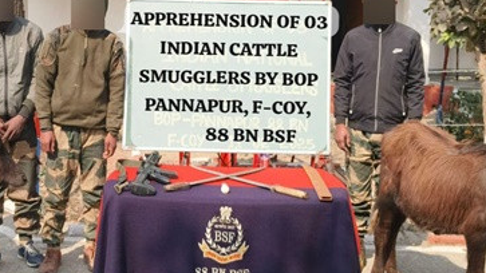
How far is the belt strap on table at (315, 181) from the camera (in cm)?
400.8
